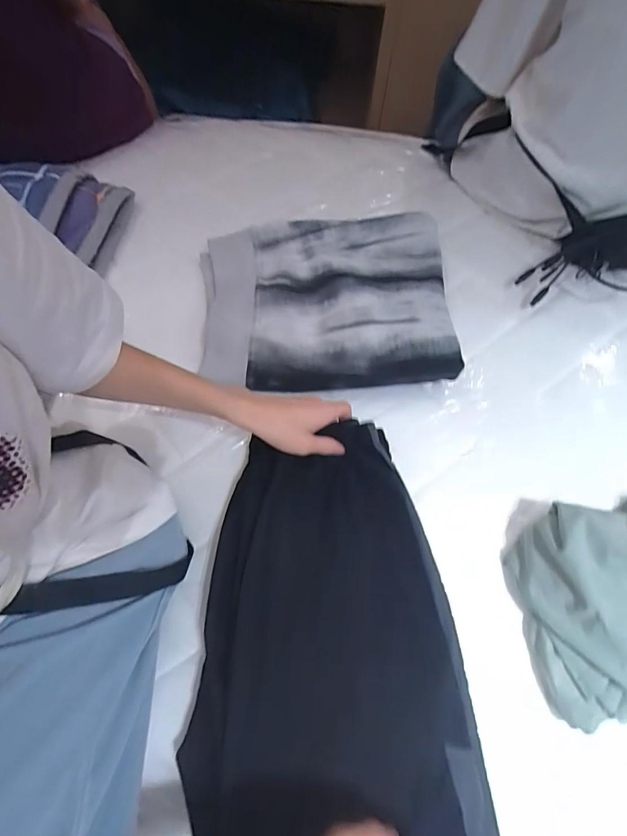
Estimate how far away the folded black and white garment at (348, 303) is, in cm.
61.2
